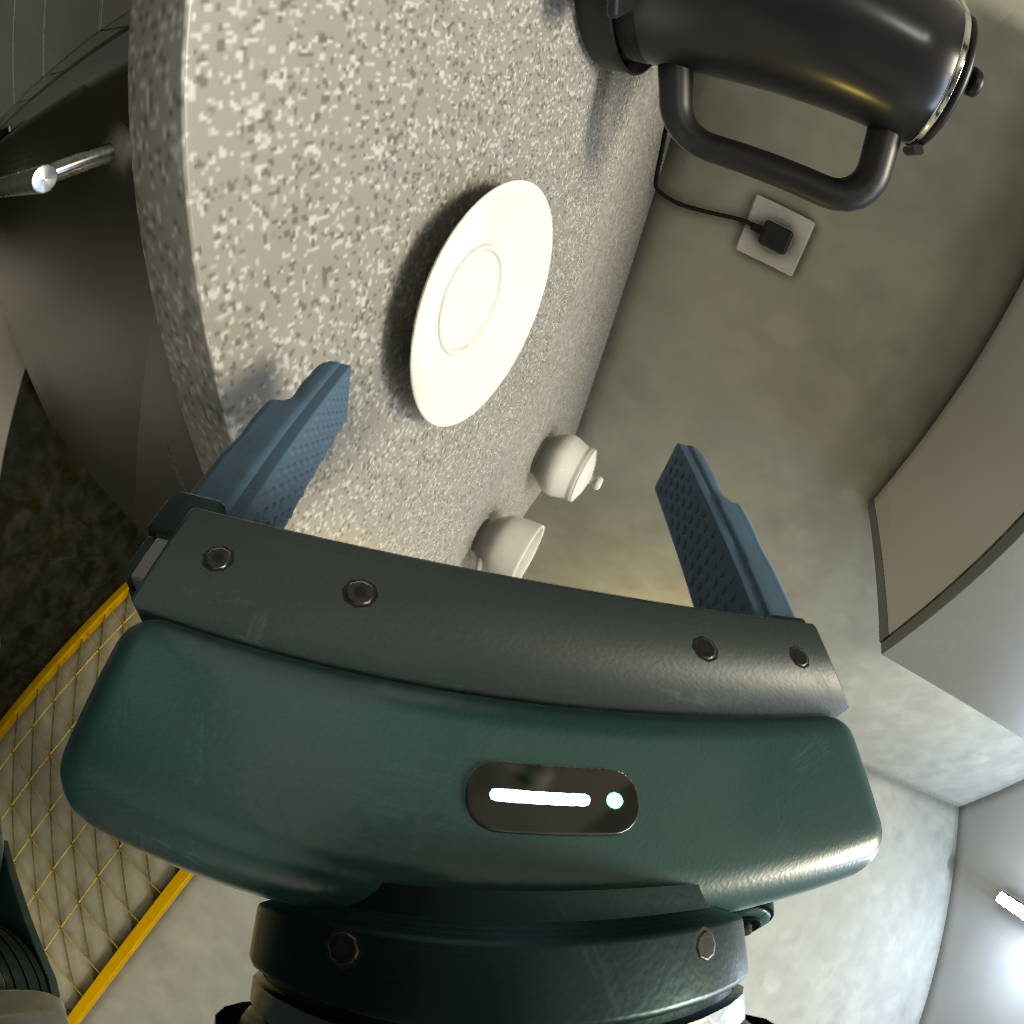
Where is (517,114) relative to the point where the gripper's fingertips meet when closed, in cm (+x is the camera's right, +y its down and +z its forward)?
(0.2, -18.4, 4.3)

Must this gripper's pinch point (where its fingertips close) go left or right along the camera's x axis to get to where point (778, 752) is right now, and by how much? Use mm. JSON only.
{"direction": "right", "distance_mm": 36}

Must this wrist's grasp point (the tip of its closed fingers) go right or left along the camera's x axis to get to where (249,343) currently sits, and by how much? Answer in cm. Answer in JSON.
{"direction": "left", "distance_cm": 9.0}

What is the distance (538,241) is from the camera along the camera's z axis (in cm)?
26.6

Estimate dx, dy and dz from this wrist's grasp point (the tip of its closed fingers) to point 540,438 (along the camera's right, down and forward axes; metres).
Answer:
(0.036, -0.068, 0.461)

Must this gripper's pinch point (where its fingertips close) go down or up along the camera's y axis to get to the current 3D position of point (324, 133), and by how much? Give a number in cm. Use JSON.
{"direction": "up", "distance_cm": 9.6}

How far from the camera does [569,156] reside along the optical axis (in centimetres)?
27.0

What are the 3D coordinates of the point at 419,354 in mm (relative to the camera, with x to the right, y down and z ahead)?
(-43, -74, 214)

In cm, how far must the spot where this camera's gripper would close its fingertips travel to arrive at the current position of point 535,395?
35.7

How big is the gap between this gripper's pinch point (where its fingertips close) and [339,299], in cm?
9.1

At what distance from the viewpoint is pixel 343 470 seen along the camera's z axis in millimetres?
234

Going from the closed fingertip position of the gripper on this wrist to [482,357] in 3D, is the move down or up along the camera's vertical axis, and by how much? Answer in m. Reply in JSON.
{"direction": "up", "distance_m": 0.072}

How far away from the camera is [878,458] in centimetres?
58.6

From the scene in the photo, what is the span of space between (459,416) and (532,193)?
139mm

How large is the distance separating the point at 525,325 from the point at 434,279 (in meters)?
0.137

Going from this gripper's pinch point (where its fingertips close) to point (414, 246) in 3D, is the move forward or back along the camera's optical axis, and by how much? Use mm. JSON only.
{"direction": "forward", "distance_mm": 41}

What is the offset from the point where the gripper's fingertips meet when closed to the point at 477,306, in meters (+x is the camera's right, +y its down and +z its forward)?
(-0.021, -0.094, 0.114)

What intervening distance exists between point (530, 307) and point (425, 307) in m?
0.135

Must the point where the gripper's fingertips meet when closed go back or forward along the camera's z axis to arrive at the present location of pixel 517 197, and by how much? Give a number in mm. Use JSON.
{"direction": "forward", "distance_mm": 62}

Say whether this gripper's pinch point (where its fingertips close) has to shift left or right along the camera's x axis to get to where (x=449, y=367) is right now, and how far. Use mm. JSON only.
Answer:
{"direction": "left", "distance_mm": 37}
